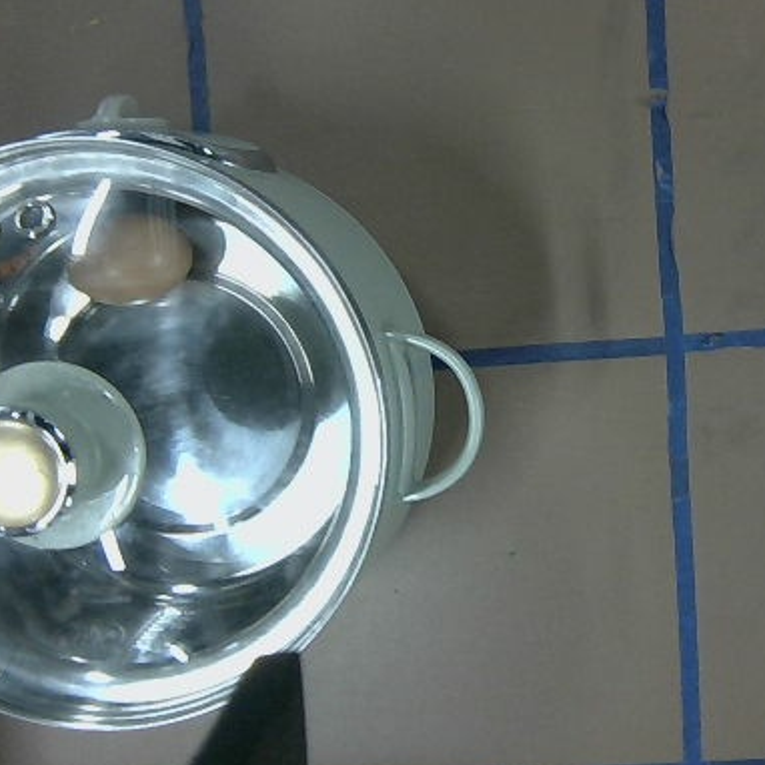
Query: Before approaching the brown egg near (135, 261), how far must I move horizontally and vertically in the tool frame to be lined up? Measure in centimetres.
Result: 18.9 to the left / 6.5 up
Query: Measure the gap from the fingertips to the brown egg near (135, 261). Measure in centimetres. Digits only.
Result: 34.5
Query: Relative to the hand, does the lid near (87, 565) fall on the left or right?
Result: left
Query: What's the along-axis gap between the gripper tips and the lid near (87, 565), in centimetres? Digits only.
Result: 27.6
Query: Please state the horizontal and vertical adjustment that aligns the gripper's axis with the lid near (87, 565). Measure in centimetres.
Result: 21.5 to the left / 8.0 down
